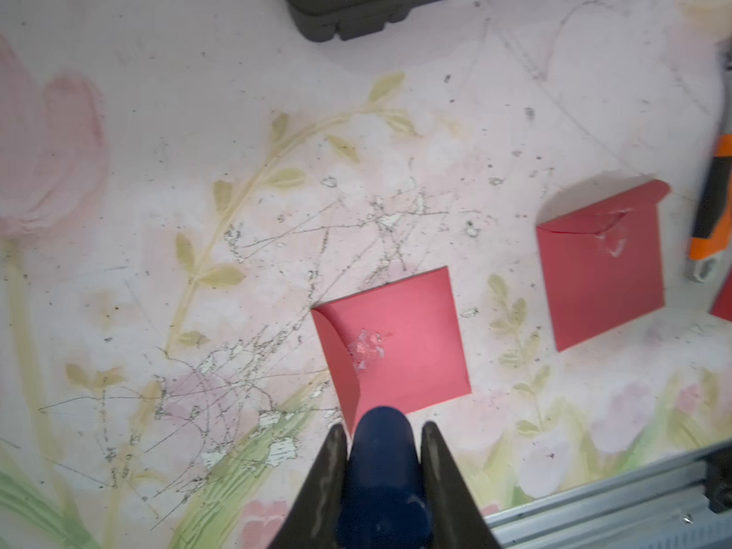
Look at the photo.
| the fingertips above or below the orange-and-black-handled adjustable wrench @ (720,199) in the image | below |
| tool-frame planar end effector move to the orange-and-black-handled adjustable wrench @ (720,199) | right by 27.3 cm, up by 2.1 cm |
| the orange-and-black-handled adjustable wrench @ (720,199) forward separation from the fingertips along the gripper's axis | 18.2 cm |
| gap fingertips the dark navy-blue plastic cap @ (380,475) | 2.0 cm |
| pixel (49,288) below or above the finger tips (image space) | above |
